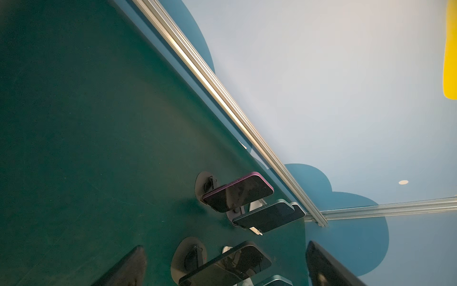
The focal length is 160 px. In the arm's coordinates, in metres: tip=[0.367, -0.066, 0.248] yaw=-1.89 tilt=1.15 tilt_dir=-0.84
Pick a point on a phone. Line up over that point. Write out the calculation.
Phone: at (251, 188)
Spot straight below the gripper: (105, 248)
Offset right in the picture ≈ 0.181 m
Offset up in the picture ≈ 0.092 m
Picture right, in the arm's axes = (cos(yaw), sin(yaw)) = (cos(-1.89), sin(-1.89)) = (-0.314, -0.949)
Picture up, in the arm's axes = (-sin(yaw), cos(yaw)) = (0.949, -0.314)
Move = offset right · picture right + offset up · picture up = 0.181 · (-0.314, -0.949) + 0.092 · (0.949, -0.314) = (0.030, -0.201) m
Goal = tip + move = (0.367, -0.066) + (0.030, -0.201) = (0.397, -0.267) m
Length of the move = √(0.030² + (-0.201)²) = 0.203 m
Lined up before moving (within 0.02 m)? 0.203 ≥ 0.02, so no
